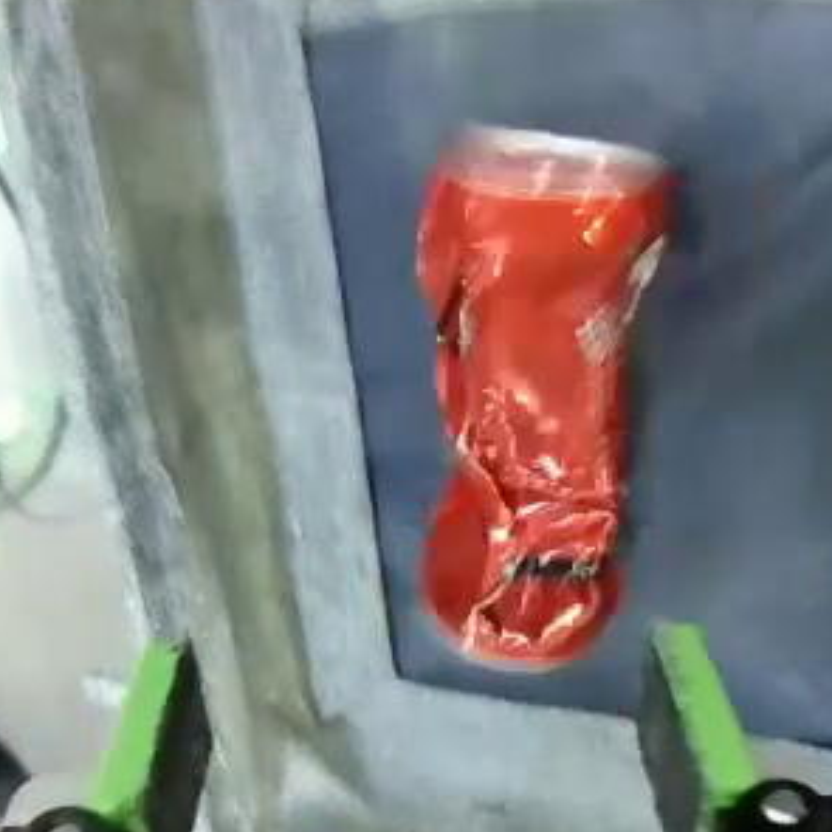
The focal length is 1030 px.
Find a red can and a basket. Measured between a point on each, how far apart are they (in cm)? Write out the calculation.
Red can: pixel (540, 393), depth ≈ 22.9 cm
Basket: pixel (145, 306), depth ≈ 24.6 cm
Difference in the image plane ≈ 9.6 cm
Depth difference = 24.6 - 22.9 = 1.7 cm
Straight-line distance = √(difference in the image plane² + depth difference²) = √(9.6² + 1.7²) = 9.7 cm
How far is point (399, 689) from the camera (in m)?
0.331
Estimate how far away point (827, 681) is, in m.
0.266
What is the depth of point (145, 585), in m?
0.257
